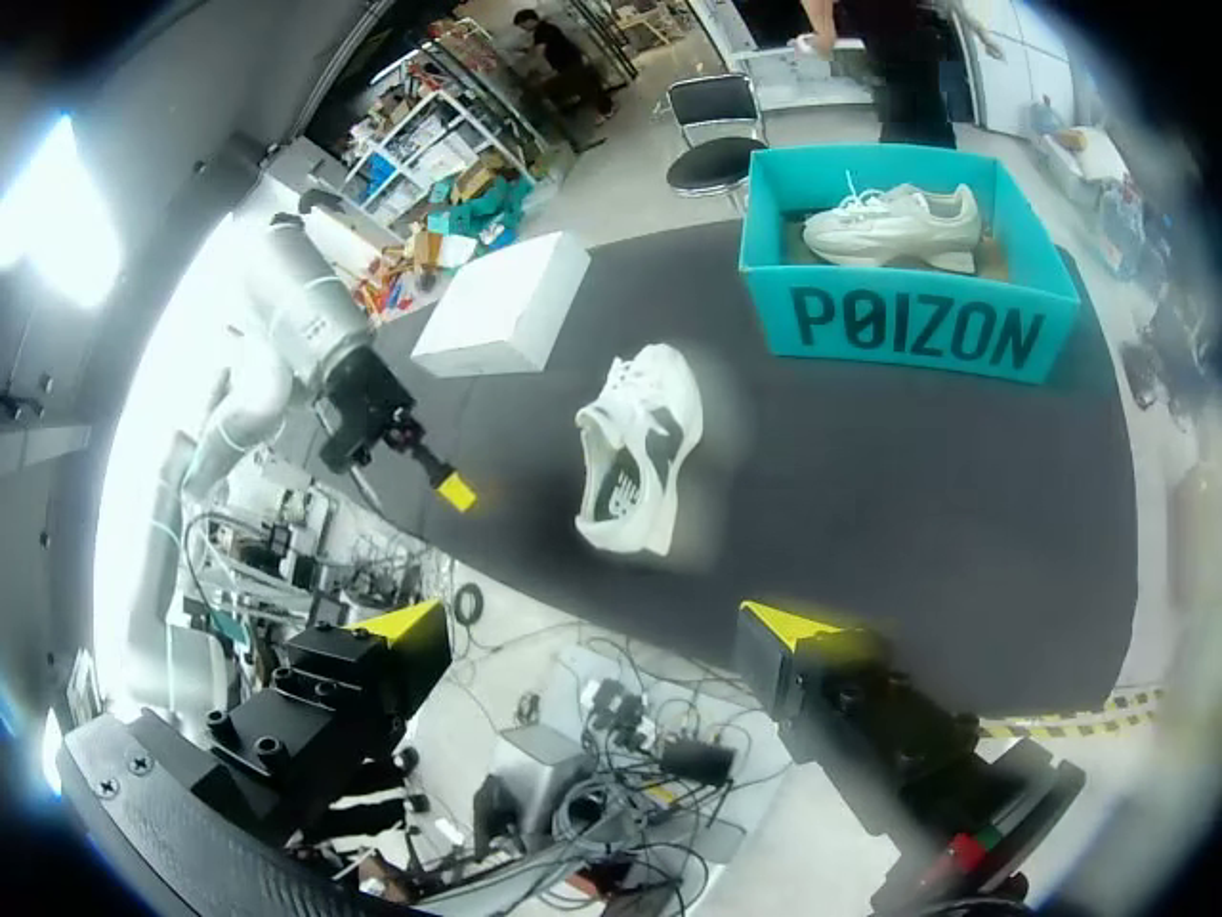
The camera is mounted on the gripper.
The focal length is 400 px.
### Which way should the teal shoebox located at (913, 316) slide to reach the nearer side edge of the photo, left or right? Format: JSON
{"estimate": "right"}

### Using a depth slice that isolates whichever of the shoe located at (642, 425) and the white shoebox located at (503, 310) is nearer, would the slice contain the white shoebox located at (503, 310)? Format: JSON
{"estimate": "no"}

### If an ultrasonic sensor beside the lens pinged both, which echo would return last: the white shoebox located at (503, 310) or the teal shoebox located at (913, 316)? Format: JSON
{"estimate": "the white shoebox"}

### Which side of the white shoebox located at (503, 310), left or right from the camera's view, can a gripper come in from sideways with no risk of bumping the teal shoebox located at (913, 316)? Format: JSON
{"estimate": "left"}

